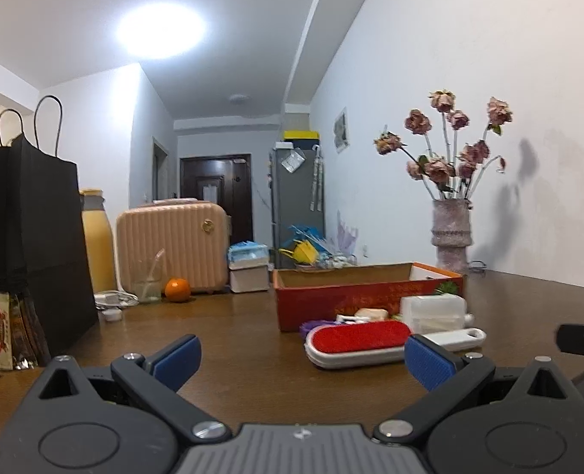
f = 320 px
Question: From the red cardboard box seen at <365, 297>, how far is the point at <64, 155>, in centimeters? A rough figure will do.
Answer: About 341 centimeters

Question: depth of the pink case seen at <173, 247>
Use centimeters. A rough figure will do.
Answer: About 78 centimeters

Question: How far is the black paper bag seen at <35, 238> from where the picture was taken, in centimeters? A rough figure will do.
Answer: About 35 centimeters

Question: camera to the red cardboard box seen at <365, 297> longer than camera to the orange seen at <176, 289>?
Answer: No

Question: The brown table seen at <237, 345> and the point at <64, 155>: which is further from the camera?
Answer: The point at <64, 155>

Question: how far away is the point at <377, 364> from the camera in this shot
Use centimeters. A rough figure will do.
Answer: About 34 centimeters

